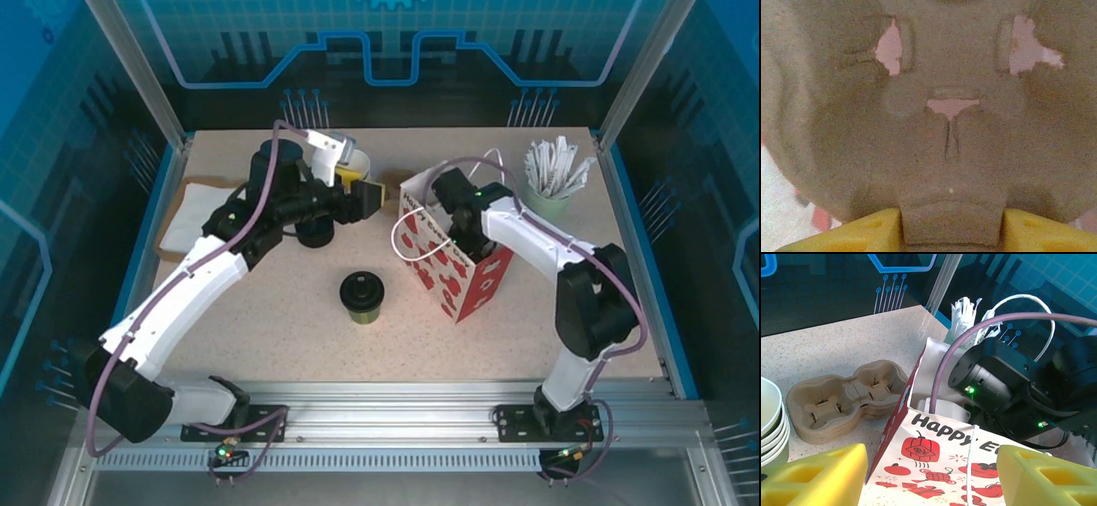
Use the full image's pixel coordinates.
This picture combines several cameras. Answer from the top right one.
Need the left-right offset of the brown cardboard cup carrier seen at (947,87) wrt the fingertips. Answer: 2 millimeters left
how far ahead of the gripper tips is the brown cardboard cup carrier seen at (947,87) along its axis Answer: ~41 millimeters
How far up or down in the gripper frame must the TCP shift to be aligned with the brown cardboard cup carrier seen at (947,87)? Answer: 33 millimeters up
